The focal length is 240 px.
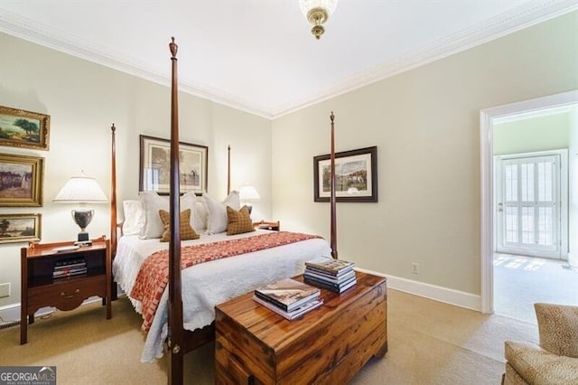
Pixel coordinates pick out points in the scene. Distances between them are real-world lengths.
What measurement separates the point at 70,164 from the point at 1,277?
1213 millimetres

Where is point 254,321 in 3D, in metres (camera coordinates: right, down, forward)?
(-0.18, 0.66, 1.22)

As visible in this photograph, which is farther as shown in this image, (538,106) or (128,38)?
(128,38)

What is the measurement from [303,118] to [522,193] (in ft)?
15.0

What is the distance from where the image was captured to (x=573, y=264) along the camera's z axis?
3799mm

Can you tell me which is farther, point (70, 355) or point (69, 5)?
point (69, 5)

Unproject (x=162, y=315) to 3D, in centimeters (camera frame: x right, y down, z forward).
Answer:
(-76, 74, 142)

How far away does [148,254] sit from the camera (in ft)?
6.34

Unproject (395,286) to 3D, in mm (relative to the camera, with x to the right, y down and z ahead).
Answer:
(1368, 1205, 3051)

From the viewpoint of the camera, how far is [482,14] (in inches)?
89.2

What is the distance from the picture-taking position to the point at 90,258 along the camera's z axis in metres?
2.36

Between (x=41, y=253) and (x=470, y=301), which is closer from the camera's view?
(x=41, y=253)

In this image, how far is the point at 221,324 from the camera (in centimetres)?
133

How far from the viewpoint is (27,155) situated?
232 centimetres

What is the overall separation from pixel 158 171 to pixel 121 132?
611 mm

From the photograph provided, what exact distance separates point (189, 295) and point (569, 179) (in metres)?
6.17

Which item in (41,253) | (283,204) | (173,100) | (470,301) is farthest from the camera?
(283,204)

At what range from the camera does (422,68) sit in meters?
2.84

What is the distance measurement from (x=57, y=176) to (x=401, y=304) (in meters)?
3.94

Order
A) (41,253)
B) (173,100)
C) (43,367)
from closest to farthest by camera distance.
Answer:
(173,100), (43,367), (41,253)

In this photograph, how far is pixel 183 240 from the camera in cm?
247

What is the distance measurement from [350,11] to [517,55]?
5.46 feet

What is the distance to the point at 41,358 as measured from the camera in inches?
69.0
